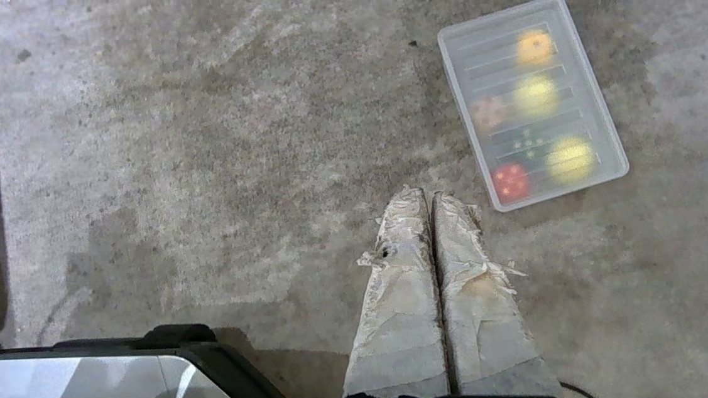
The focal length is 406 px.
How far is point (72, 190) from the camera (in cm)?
66.5
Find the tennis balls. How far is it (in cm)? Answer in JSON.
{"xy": [571, 160], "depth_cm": 55.7}
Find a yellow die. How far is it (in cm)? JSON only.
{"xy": [533, 46], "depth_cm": 57.6}
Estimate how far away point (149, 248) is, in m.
0.64
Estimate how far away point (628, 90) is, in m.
0.62
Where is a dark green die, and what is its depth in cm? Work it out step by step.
Location: (524, 142)
Edges: (518, 136), (544, 160)
Span in the image = sqrt((544 - 518)^2 + (160 - 136)^2) = 35 px
Real span ≈ 4.9 cm
Distance = focal length * real span / span in the image = 406 * 4.9 / 35 = 56.8 cm
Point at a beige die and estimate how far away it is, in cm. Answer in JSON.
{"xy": [490, 111], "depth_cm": 57.2}
